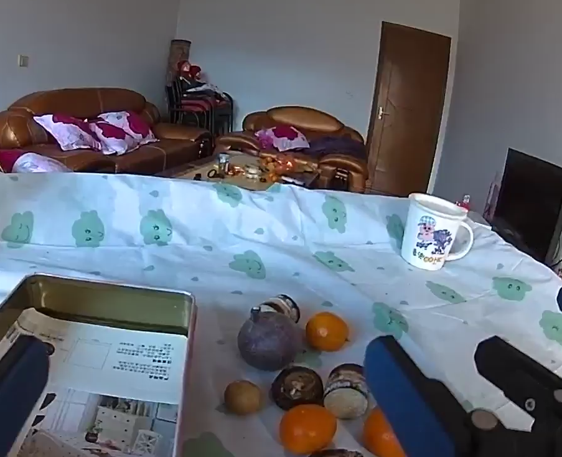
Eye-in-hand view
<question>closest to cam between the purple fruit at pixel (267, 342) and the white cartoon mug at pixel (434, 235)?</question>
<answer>The purple fruit is the nearer one.</answer>
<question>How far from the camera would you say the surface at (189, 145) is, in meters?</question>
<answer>The camera is 3.403 meters from the surface at (189, 145).</answer>
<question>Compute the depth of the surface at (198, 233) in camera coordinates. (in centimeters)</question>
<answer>It's 51.5 centimeters away.</answer>
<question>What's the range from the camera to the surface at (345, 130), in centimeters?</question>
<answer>I'd estimate 409.1 centimeters.</answer>
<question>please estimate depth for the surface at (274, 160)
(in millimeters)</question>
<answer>Approximately 2504 millimeters.</answer>
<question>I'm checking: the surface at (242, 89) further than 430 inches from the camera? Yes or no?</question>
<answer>No</answer>
